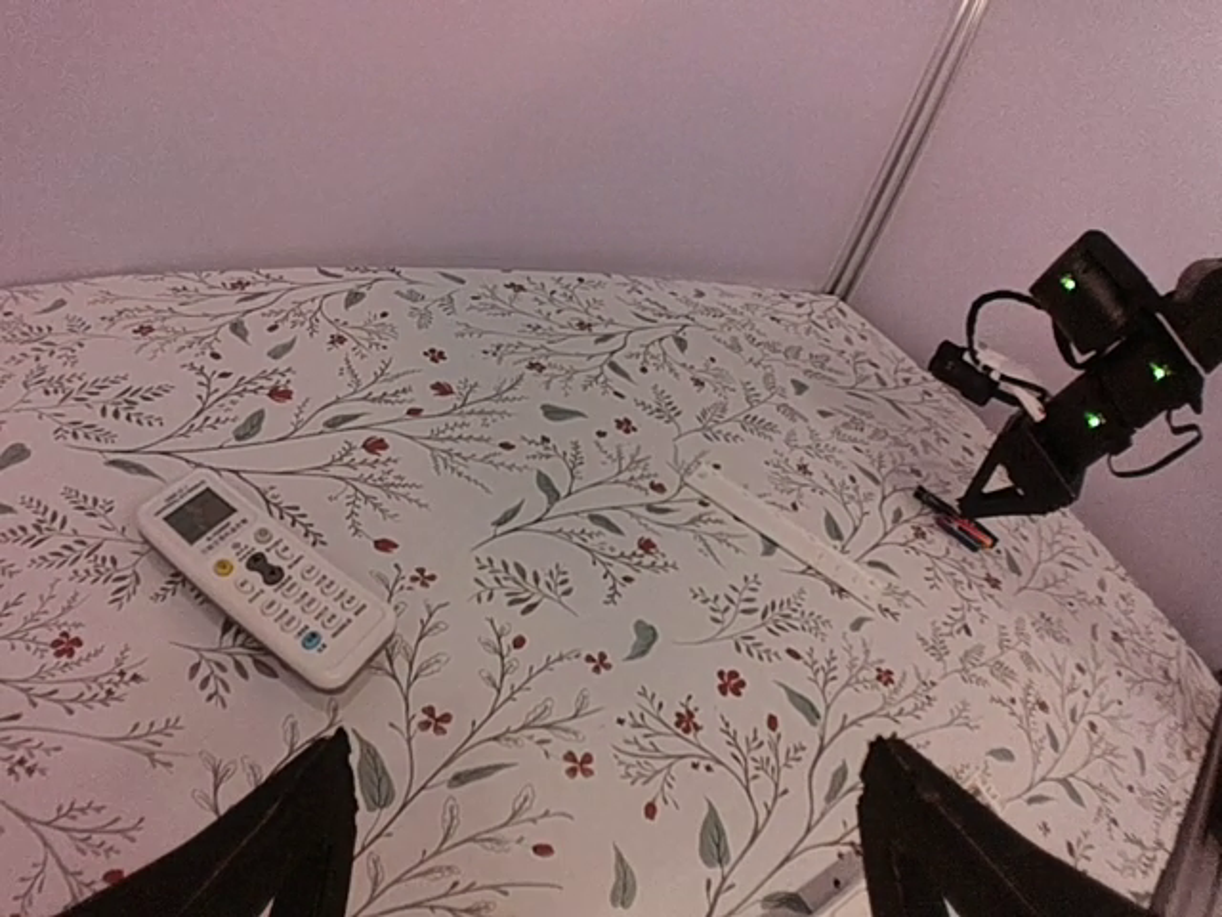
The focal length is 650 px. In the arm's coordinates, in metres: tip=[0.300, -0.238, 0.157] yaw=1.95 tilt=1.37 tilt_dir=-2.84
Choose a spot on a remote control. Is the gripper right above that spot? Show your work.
Remote control: at (268, 583)
Going straight down, the gripper lands: below the image
Gap right in the image: about -0.104 m
Gap up in the image: about 0.116 m
Image right, in the arm's axes = (cos(yaw), sin(yaw)) = (cos(1.95), sin(1.95)) = (-0.370, 0.929)
Image up, in the arm's axes = (-sin(yaw), cos(yaw)) = (-0.929, -0.370)
Move = gap right * image right + gap up * image up = -0.104 * (-0.370, 0.929) + 0.116 * (-0.929, -0.370) = (-0.069, -0.140) m
New position = tip + move = (0.300, -0.238) + (-0.069, -0.140) = (0.231, -0.378) m
Length of the move = sqrt((-0.069)^2 + (-0.140)^2) = 0.156 m
Lined up (within 0.02 m)? 0.156 >= 0.02, so no
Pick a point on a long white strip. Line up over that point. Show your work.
Long white strip: at (793, 535)
Going straight down, the gripper lands: below the image
Gap right in the image: about 0.178 m
Gap up in the image: about 0.247 m
Image right, in the arm's axes = (cos(yaw), sin(yaw)) = (cos(1.95), sin(1.95)) = (-0.370, 0.929)
Image up, in the arm's axes = (-sin(yaw), cos(yaw)) = (-0.929, -0.370)
Move = gap right * image right + gap up * image up = 0.178 * (-0.370, 0.929) + 0.247 * (-0.929, -0.370) = (-0.295, 0.074) m
New position = tip + move = (0.300, -0.238) + (-0.295, 0.074) = (0.005, -0.164) m
Length of the move = sqrt((-0.295)^2 + 0.074^2) = 0.304 m
Lined up already (within 0.02 m)? 0.304 >= 0.02, so no
